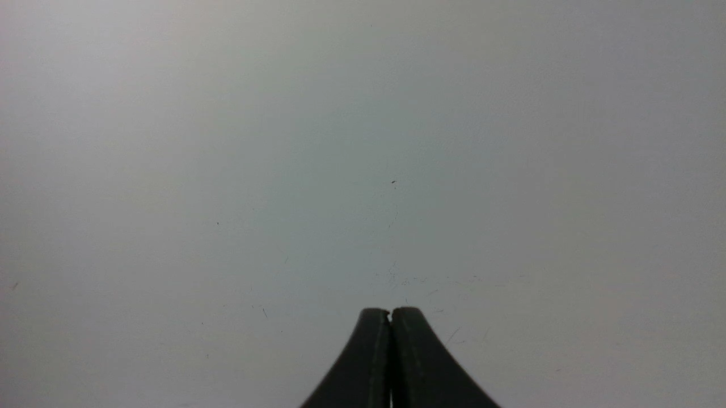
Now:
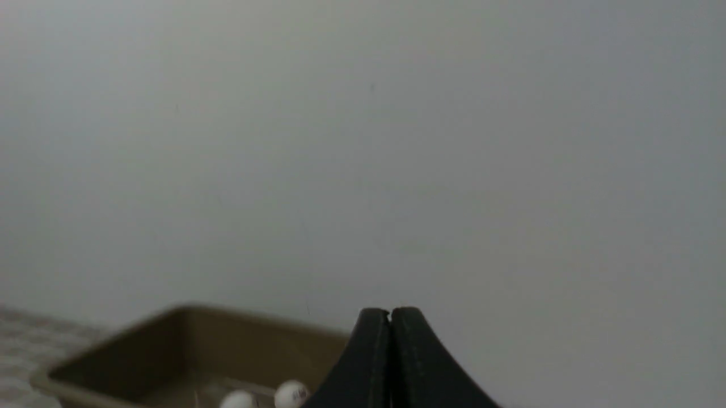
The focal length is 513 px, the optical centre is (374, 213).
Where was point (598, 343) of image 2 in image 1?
out of view
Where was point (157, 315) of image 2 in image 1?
out of view
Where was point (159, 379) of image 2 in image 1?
out of view
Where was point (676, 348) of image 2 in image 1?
out of view
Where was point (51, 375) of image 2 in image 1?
out of view
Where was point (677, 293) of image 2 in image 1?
out of view
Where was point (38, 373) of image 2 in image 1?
out of view
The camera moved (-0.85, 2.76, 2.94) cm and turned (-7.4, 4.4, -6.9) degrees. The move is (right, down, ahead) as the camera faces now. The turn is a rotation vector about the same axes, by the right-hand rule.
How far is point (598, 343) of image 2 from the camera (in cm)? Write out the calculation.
Same point in image 1: out of view, so can't triangulate
Estimated depth ≈ 58.2 cm
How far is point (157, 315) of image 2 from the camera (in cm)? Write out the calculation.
Same point in image 1: out of view, so can't triangulate
Estimated depth ≈ 63.1 cm
